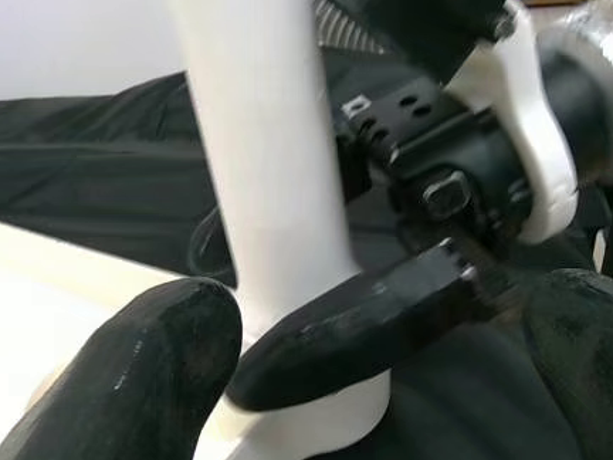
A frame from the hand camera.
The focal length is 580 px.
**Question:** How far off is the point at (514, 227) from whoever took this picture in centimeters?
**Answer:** It's about 17.3 cm away.

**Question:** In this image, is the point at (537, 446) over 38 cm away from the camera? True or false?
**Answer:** False

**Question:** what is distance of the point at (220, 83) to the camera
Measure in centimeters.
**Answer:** Estimated at 15.9 cm.

